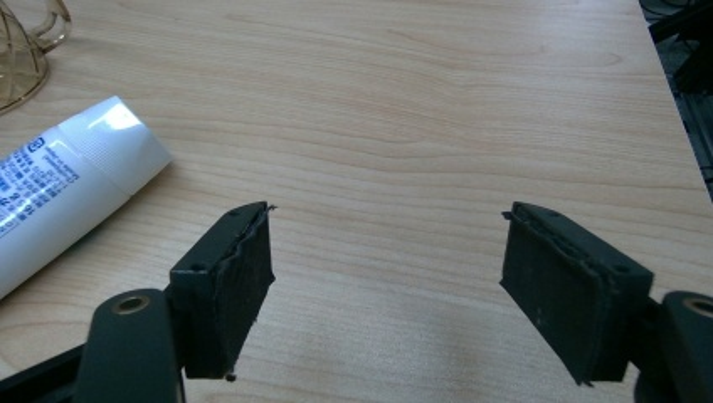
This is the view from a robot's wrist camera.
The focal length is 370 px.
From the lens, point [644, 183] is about 162 mm away.
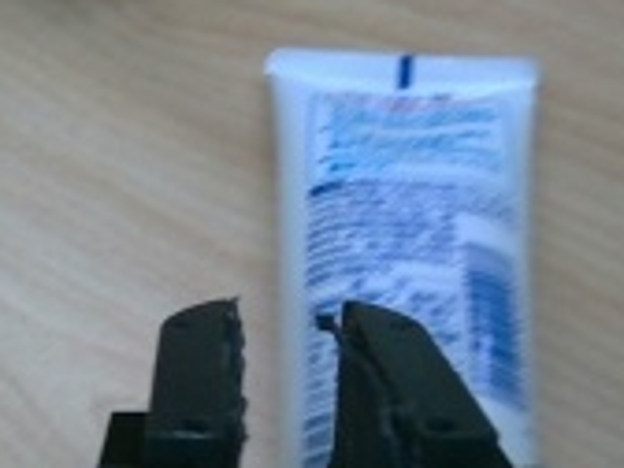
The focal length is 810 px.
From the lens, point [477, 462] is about 75 mm away.
